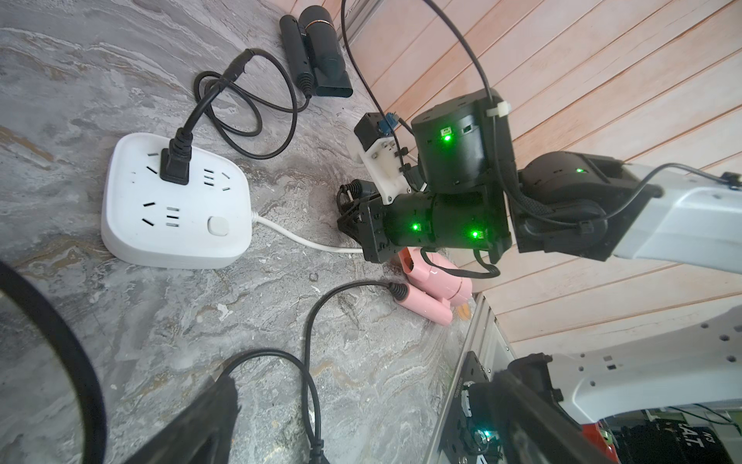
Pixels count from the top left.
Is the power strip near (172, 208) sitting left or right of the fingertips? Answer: left
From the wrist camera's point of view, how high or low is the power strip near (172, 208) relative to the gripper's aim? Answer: up: 1.8 cm
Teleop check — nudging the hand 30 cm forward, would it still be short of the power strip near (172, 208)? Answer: no
